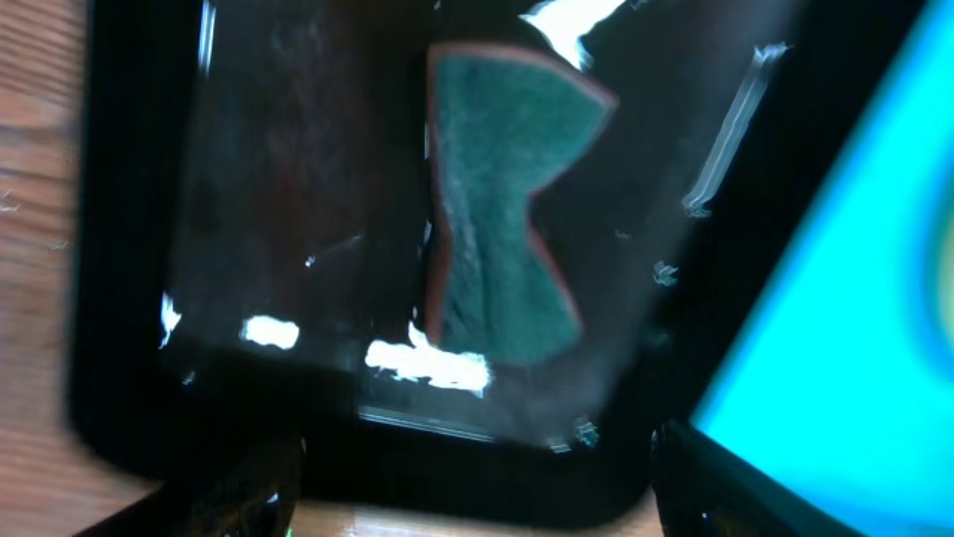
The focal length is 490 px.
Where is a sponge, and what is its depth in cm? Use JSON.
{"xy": [517, 112], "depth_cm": 15.1}
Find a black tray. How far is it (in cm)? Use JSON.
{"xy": [143, 416], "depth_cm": 16.5}
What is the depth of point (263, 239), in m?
0.157
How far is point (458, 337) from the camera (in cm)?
17.9
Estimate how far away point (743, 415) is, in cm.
21.3
